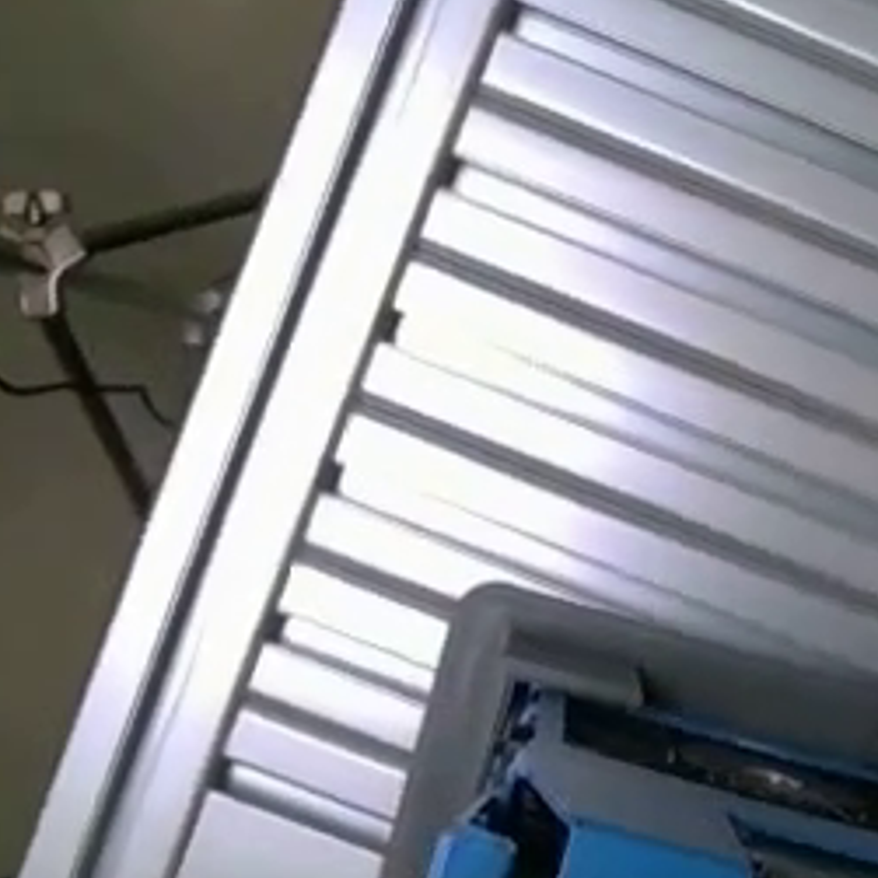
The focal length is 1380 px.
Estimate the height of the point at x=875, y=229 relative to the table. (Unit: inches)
0.0
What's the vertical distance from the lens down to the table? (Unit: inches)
13.6
